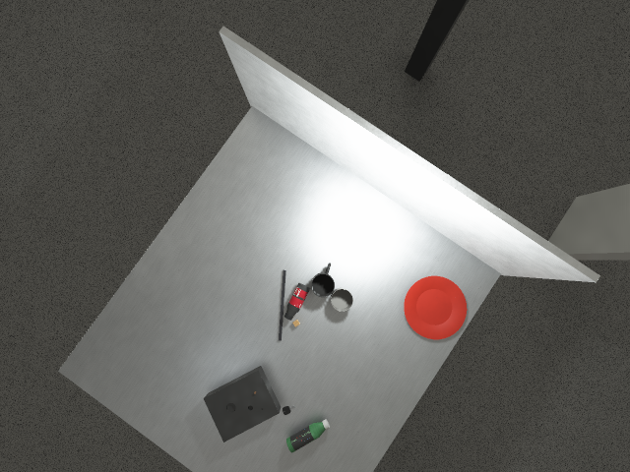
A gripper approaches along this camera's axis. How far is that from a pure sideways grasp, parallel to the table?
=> 86°
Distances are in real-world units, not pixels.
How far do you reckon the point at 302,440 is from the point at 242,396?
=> 0.249 metres
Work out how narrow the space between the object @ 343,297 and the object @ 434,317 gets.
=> 0.187 metres
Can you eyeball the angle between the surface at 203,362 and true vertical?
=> 90°
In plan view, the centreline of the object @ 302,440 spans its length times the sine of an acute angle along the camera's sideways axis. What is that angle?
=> 65°
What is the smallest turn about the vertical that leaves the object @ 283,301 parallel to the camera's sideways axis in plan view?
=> 86°
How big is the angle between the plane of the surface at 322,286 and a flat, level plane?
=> 0°
